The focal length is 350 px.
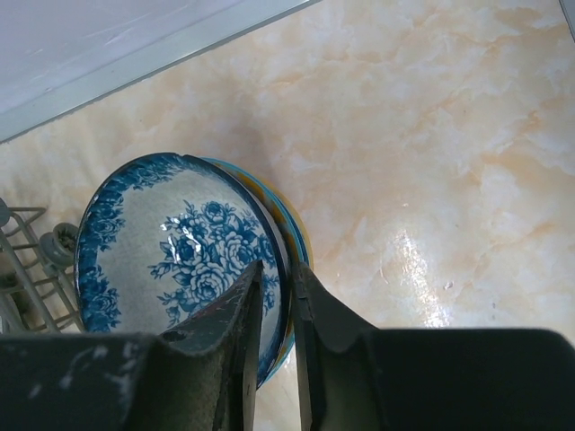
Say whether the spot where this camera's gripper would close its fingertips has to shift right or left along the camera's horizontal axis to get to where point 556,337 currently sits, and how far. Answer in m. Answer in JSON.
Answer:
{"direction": "right", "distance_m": 0.031}

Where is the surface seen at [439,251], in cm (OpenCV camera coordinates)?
(10.9, 2.4, 25.0)

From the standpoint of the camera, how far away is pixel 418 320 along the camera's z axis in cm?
25.4

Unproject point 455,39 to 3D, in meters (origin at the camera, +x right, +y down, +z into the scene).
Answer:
(0.117, -0.125, 0.243)

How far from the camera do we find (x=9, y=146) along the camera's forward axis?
0.288 metres

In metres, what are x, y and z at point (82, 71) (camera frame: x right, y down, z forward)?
(-0.166, -0.119, 0.282)

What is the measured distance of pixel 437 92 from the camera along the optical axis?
0.246m

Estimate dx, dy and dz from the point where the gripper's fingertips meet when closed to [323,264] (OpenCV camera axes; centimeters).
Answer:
(3.1, 1.4, 11.2)

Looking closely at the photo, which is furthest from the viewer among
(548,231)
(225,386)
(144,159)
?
(548,231)

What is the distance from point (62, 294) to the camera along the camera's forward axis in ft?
0.921

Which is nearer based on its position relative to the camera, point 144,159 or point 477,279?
point 144,159

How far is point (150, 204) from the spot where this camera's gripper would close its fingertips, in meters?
0.077

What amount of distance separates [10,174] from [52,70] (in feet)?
0.304

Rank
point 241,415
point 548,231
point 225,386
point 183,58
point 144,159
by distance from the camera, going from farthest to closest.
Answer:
point 183,58, point 548,231, point 144,159, point 241,415, point 225,386

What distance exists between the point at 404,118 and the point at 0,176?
327mm

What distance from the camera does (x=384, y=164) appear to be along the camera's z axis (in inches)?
9.94

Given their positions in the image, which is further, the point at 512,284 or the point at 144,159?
the point at 512,284

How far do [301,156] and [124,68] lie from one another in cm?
15.9

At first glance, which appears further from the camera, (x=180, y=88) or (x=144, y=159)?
(x=180, y=88)

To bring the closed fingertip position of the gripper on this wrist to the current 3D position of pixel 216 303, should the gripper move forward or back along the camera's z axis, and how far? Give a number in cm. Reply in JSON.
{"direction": "back", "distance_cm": 5.2}

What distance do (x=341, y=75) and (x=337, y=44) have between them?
23 mm

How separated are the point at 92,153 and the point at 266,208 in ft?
0.657

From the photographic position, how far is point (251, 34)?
0.853 feet

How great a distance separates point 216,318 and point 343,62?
0.734 feet

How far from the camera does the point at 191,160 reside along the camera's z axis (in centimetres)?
15.1

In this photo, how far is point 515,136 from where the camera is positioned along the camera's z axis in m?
0.241

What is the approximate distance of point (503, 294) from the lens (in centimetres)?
24.6
